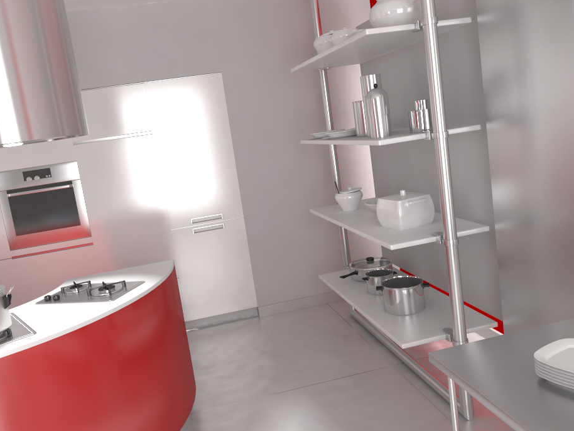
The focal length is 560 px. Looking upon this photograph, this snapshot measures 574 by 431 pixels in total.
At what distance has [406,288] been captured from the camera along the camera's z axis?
314cm

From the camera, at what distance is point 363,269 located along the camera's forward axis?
387 centimetres

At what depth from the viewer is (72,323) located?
2.32 meters

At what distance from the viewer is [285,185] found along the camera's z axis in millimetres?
4610

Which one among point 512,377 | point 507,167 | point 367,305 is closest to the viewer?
point 512,377

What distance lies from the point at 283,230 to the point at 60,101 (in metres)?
2.62

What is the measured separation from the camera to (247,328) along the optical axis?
4.48 meters

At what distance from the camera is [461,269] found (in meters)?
3.26

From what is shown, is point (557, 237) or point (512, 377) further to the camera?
point (557, 237)

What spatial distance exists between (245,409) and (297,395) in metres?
0.31

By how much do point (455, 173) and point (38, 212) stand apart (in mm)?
3031

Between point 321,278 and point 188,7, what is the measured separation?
2305mm

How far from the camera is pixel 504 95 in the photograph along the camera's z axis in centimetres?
247

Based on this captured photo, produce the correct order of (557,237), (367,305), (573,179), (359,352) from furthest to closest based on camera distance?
(359,352), (367,305), (557,237), (573,179)

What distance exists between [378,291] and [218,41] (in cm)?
229

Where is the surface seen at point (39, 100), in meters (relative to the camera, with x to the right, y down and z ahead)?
(-0.98, -0.45, 2.18)

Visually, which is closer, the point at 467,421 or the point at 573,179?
the point at 573,179

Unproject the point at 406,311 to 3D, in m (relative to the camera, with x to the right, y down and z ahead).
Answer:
(0.67, 0.54, 3.16)

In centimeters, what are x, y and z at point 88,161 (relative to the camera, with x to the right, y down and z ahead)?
(-152, -42, 423)

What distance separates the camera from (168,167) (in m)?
4.37

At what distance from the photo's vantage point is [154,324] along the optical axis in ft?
8.96

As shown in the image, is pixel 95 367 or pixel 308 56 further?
pixel 308 56

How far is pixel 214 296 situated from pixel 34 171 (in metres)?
1.70
